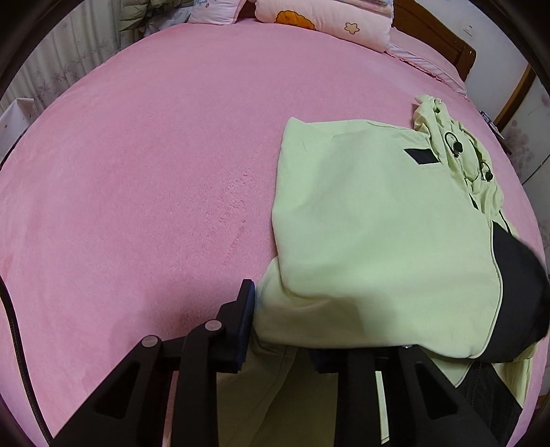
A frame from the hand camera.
Comparing the spot at (x=378, y=104) and the spot at (x=441, y=139), the smaller distance from the camera belongs to the spot at (x=441, y=139).
The spot at (x=209, y=325) sits 7.8 centimetres from the camera.
Between the spot at (x=345, y=198) and the spot at (x=284, y=58), the one that lies farther from the camera is the spot at (x=284, y=58).
The depth of the spot at (x=258, y=268) is 13.8 centimetres.
The camera's distance to the spot at (x=197, y=59) comes out to 31.5 centimetres.
